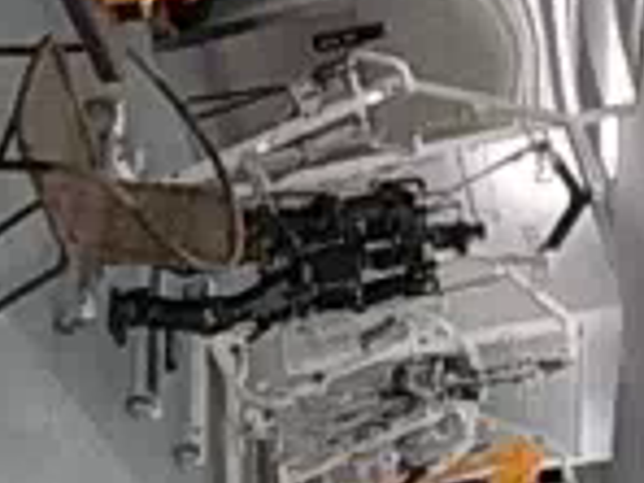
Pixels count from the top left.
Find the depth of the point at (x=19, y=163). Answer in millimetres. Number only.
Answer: 1878
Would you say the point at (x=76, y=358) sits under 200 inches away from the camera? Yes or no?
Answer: yes
